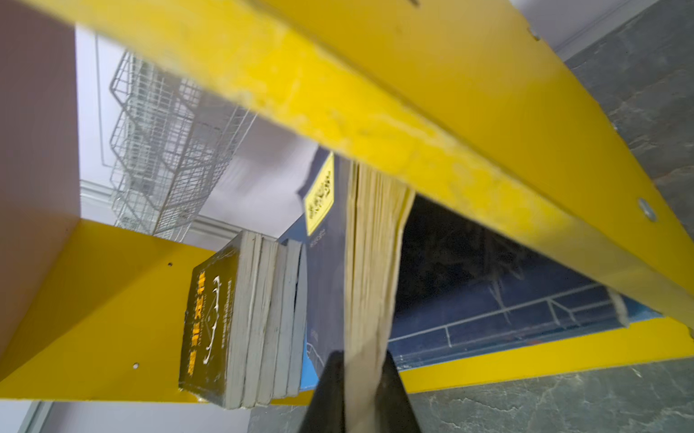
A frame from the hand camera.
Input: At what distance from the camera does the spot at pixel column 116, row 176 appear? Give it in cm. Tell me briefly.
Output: The depth of the spot at pixel column 116, row 176 is 65.1 cm.
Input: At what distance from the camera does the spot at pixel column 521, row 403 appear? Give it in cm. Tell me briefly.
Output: The depth of the spot at pixel column 521, row 403 is 26.8 cm.
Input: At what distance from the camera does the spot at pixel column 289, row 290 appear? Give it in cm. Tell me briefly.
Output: The depth of the spot at pixel column 289, row 290 is 33.3 cm.
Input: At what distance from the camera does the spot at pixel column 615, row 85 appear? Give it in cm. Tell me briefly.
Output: The depth of the spot at pixel column 615, row 85 is 26.3 cm.
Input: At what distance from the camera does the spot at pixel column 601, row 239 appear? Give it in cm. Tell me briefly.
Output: The depth of the spot at pixel column 601, row 239 is 6.6 cm.
